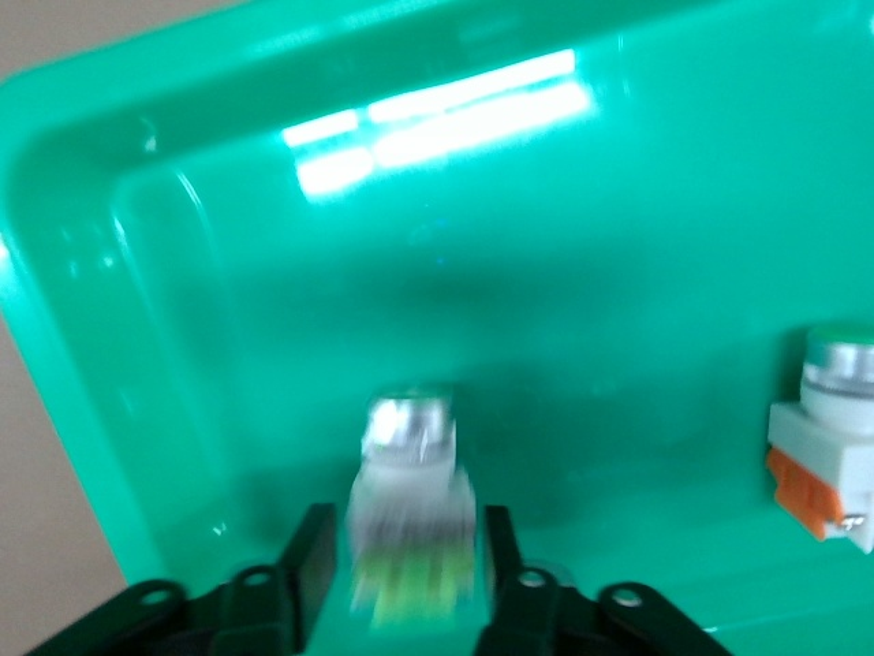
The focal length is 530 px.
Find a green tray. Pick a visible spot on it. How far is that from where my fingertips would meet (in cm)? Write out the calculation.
Where the fingertips would meet: at (408, 534), depth ~ 16.4 cm
Green tray: at (598, 235), depth ~ 17.0 cm
Ahead = object depth - fingertip depth = 17.0 - 16.4 = 0.6 cm
Right of the fingertips ~ 6.1 cm
Down from the fingertips ~ -9.4 cm
Distance = sqrt(ahead**2 + right**2 + down**2) = sqrt(0.6**2 + 6.1**2 + (-9.4)**2) = 11.2 cm
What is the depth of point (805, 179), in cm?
16.5
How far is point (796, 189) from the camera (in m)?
0.165
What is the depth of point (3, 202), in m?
0.141
